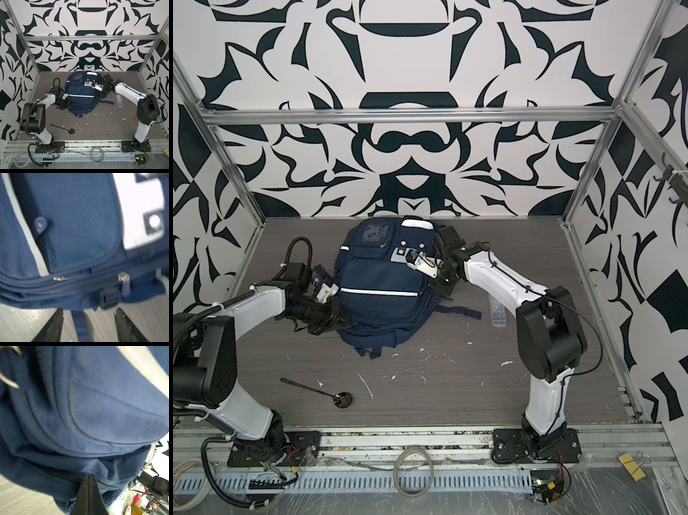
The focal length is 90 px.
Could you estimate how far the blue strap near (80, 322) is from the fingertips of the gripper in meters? about 0.122 m
